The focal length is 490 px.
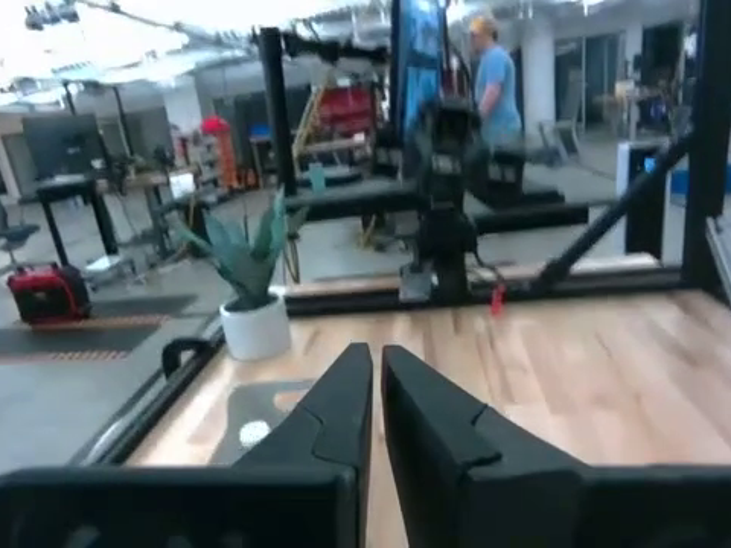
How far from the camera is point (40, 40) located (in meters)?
3.830

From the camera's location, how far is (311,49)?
1152 millimetres

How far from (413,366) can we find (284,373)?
1.593 feet

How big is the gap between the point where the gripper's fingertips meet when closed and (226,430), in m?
0.394

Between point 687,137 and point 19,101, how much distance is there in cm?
486.6

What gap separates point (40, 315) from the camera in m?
3.132

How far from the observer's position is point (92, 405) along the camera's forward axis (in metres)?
2.086

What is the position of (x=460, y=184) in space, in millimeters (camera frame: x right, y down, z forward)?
(138, -131, 737)

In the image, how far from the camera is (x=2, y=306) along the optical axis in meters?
3.352

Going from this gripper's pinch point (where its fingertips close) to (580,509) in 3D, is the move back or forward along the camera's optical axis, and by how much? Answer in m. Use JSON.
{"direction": "back", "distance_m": 0.073}

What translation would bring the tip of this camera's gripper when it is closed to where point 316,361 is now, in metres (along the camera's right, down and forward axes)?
(-0.061, 0.082, 0.462)

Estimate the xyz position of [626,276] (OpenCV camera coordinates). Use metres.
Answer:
(0.332, 0.003, 0.650)

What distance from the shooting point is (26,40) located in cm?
381.5

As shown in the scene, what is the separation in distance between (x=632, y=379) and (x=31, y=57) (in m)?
4.912

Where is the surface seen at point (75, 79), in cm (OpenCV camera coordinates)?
(-243.5, -163.2, 396.5)

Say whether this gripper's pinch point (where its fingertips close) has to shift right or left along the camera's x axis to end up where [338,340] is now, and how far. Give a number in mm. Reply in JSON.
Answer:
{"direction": "left", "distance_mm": 36}

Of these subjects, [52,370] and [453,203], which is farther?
[52,370]

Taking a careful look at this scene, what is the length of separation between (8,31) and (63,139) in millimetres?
1163

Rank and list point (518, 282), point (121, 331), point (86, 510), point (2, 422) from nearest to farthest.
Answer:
point (86, 510), point (518, 282), point (2, 422), point (121, 331)

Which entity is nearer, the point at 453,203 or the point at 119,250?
the point at 453,203

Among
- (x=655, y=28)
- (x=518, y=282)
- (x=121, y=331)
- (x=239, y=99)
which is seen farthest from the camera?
(x=239, y=99)

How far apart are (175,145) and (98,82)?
79.5 cm

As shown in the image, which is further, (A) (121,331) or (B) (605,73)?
(B) (605,73)

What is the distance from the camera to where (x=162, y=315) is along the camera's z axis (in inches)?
111.62

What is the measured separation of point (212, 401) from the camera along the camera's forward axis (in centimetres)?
52.7

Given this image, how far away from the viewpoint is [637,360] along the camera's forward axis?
0.493 m

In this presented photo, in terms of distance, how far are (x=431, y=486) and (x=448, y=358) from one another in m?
0.480
